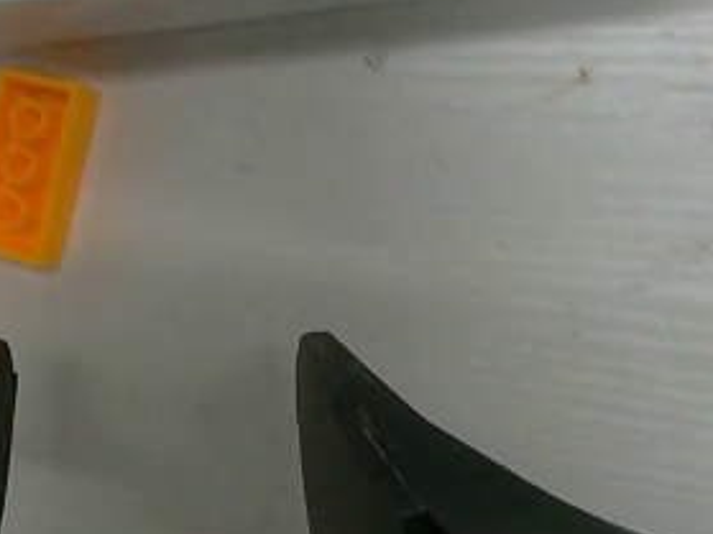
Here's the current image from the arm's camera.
**Depth of the spot at (617, 172) from the viewer?
a: 23.5 cm b: 16.6 cm**
b

**I'm wondering how far the spot at (136, 11) is from the spot at (256, 274).
a: 7.3 cm b: 4.9 cm**
b

**Can you tell how far the spot at (256, 274) is from the camera?
a: 8.2 cm b: 17.3 cm**
b

